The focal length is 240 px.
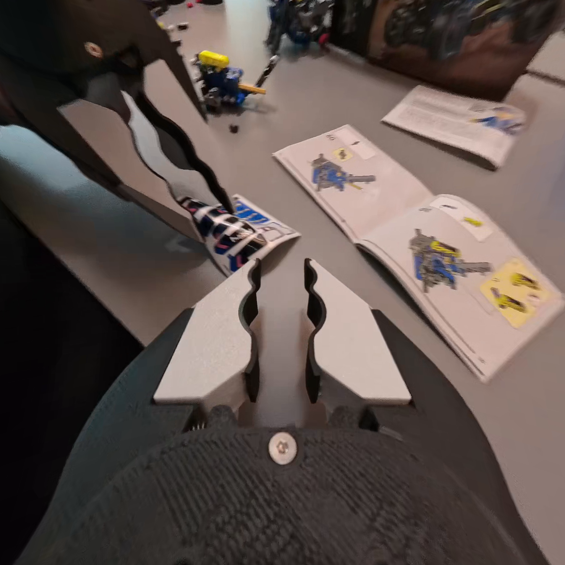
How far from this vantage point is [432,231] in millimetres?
200

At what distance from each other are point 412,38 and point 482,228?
28.1 centimetres

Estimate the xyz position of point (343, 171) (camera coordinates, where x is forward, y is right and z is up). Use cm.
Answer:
(24.7, 6.3, 11.5)

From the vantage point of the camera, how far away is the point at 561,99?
31.3 centimetres

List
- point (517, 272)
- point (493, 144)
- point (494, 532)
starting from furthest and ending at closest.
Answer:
point (493, 144) → point (517, 272) → point (494, 532)

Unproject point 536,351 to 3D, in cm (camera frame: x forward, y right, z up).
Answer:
(17.2, 18.3, -5.0)

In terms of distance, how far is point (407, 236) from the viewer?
0.651 feet

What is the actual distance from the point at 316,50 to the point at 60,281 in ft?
1.48

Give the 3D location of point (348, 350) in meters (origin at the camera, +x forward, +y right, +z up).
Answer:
(0.076, 0.021, -0.022)

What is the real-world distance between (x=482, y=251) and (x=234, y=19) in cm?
52.8

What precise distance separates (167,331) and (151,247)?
15.0 centimetres

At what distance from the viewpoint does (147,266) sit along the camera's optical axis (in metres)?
0.20

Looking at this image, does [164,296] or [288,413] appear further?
[164,296]

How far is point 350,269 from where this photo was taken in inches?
7.84

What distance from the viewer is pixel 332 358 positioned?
0.241 feet

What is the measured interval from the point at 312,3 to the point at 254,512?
511 mm

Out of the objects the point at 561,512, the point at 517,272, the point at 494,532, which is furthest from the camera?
the point at 517,272

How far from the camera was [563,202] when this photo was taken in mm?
234

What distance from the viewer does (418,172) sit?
0.25 m

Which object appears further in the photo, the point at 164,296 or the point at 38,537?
the point at 164,296

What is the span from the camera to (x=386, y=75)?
33.3 centimetres

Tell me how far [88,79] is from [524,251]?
1.108 feet

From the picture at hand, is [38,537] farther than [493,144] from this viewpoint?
No
